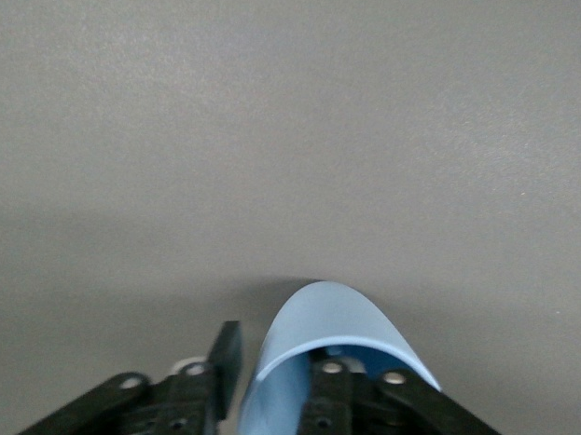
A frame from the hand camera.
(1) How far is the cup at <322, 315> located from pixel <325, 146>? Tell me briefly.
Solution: Around 11.2 cm.
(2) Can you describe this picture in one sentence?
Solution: Black gripper fingers, one of them reaching inside, are around the rim of a light blue cup against a plain grey surface.
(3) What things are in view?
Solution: A light blue cup, black gripper fingers, a grey surface
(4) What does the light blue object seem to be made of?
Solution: It seems to be made of smooth plastic.
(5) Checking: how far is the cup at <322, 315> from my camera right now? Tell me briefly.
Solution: Approximately 15.2 cm.
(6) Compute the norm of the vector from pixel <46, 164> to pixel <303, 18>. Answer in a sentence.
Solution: My estimate is 18.1 cm.
